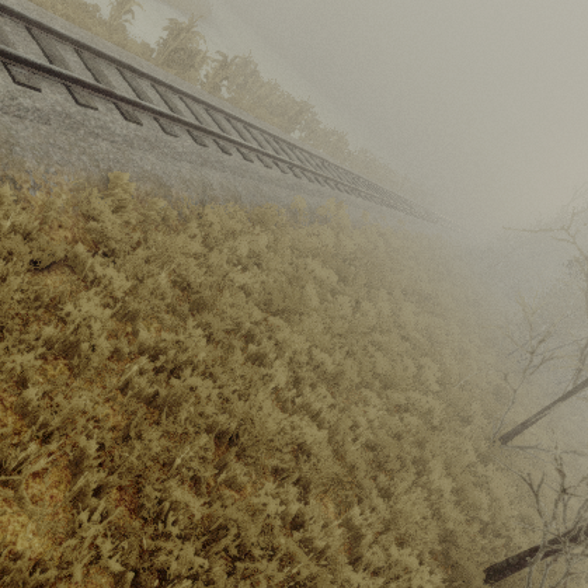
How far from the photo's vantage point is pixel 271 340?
6.98 meters

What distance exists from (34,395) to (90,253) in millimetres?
2022

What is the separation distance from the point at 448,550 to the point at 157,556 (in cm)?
504

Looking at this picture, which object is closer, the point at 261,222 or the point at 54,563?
the point at 54,563

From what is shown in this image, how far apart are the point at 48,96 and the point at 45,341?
4004mm

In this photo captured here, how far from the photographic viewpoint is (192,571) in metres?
3.93

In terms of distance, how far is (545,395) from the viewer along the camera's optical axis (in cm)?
2131

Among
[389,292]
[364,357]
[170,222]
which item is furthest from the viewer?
[389,292]

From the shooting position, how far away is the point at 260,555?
4.49 metres

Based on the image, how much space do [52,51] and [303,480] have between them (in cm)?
776

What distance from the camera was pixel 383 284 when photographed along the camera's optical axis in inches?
555

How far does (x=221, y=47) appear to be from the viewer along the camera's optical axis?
2632 centimetres

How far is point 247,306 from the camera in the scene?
725 centimetres

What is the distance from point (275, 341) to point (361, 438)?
1.91m

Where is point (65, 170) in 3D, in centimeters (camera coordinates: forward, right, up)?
(571, -303, 165)

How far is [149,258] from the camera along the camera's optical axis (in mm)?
6355

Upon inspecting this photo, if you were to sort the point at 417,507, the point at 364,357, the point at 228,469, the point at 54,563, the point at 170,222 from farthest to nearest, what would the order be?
1. the point at 364,357
2. the point at 170,222
3. the point at 417,507
4. the point at 228,469
5. the point at 54,563

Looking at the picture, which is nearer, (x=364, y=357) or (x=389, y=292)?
(x=364, y=357)

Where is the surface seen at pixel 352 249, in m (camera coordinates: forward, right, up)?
(13.35, 1.74, 1.40)

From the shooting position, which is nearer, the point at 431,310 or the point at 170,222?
the point at 170,222

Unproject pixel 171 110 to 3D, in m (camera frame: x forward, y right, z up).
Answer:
(9.52, -2.72, 4.12)

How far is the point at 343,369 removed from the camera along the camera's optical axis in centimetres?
831
